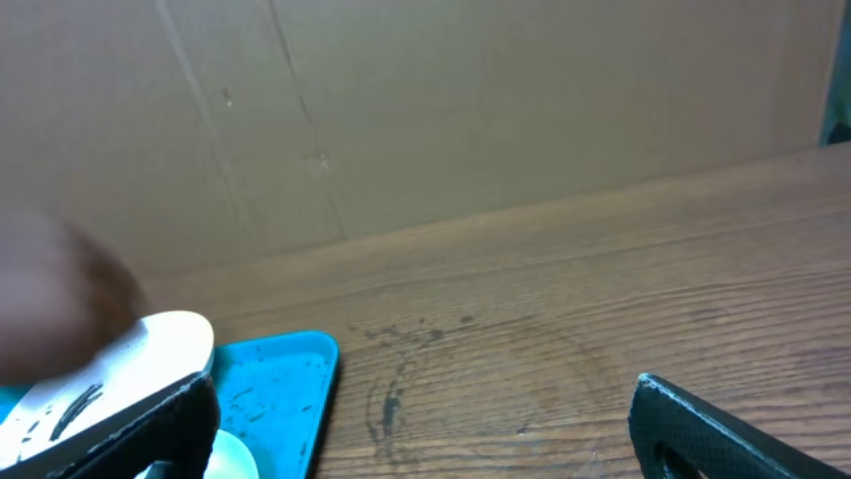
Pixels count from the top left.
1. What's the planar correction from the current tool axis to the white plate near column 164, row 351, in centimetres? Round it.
27 cm to the left / 22 cm down.
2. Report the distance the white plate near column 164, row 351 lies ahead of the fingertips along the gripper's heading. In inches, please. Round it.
Around 11 in.
